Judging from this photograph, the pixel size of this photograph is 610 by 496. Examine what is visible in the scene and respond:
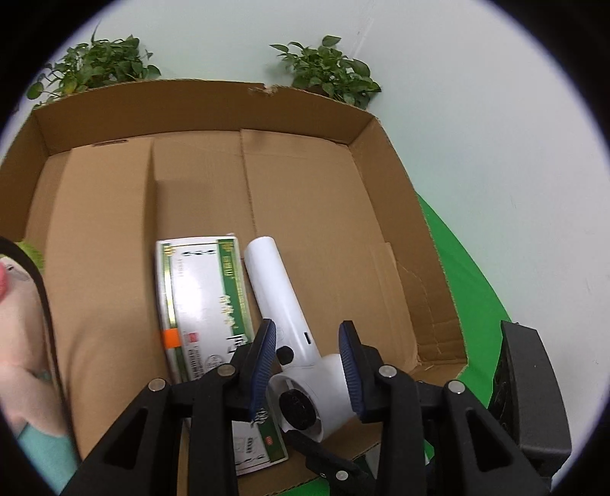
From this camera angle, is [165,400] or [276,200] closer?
[165,400]

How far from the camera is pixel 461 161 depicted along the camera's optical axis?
0.519 meters

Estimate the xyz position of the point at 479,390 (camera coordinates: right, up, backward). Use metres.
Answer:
(0.279, -0.206, -0.263)

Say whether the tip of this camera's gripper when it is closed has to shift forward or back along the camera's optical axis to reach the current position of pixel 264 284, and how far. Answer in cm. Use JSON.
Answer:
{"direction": "forward", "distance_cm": 4.3}

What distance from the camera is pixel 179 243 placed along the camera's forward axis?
0.493ft

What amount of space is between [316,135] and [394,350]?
0.987ft

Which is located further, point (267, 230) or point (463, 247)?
point (463, 247)

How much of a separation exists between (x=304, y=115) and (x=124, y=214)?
24.2cm

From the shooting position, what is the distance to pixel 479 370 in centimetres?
28.9

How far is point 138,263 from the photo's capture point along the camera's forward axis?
0.112 metres

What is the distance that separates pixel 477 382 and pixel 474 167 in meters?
0.538

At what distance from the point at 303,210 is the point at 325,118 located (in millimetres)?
140

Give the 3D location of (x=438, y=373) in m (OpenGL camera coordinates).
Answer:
(0.145, -0.122, -0.211)

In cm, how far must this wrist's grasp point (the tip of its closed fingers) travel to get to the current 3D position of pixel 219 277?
7.2

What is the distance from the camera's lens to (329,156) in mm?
305

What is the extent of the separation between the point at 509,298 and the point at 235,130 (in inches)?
27.69

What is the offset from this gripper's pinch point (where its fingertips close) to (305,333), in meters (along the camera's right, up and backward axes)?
(-0.001, -0.014, -0.029)

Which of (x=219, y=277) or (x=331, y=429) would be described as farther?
(x=219, y=277)

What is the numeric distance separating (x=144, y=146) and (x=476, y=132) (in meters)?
0.723

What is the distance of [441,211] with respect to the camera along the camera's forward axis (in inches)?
24.42

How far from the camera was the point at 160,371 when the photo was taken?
0.102 meters

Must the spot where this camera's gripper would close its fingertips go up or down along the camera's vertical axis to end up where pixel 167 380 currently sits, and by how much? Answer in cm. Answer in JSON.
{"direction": "down", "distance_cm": 3.5}

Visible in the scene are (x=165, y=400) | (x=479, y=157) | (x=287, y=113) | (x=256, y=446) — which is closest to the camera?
(x=165, y=400)

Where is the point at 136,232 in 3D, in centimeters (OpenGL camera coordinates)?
(-10.5, 1.9, -11.6)

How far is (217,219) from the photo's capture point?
208 mm

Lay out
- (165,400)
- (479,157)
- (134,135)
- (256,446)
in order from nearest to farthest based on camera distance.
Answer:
(165,400)
(256,446)
(134,135)
(479,157)

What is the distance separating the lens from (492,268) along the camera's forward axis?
0.493 m
